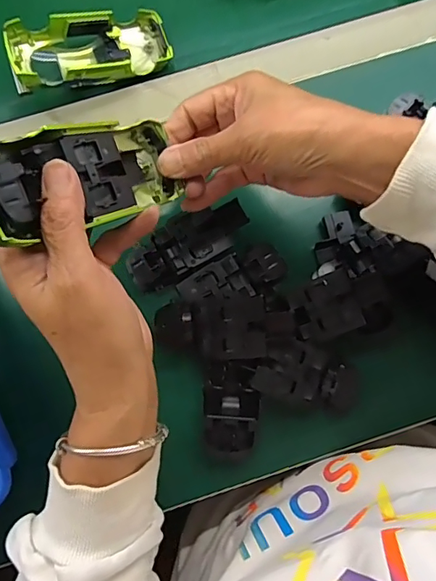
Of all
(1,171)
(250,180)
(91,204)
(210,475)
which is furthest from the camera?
(210,475)

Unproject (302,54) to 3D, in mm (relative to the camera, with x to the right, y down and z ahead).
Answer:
(75, -212, 416)

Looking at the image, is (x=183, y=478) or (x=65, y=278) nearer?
(x=65, y=278)

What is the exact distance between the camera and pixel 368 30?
0.406m

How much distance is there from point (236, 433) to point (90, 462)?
0.130 meters

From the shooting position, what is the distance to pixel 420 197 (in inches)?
10.24

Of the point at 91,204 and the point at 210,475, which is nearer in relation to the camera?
the point at 91,204

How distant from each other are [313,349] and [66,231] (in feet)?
0.681

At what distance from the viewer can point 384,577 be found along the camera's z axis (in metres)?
0.212

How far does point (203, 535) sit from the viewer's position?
0.403 meters

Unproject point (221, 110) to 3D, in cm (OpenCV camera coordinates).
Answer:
(0.2, -11.5, 29.5)

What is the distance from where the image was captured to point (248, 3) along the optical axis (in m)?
0.446

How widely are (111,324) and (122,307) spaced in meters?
0.011

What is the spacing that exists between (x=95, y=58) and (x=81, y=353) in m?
0.300

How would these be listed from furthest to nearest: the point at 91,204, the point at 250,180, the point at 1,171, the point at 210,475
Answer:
the point at 210,475, the point at 250,180, the point at 91,204, the point at 1,171

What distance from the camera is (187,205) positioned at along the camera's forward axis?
1.034 ft

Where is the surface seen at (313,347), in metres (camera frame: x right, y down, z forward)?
(0.071, 0.042, 0.350)

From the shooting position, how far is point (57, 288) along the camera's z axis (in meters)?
0.218

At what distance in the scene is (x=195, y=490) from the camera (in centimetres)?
37.0

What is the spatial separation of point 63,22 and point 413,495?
17.06 inches

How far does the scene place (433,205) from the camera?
10.28 inches

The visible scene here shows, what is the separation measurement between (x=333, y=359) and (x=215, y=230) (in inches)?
5.25

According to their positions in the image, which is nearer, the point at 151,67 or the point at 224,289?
the point at 224,289
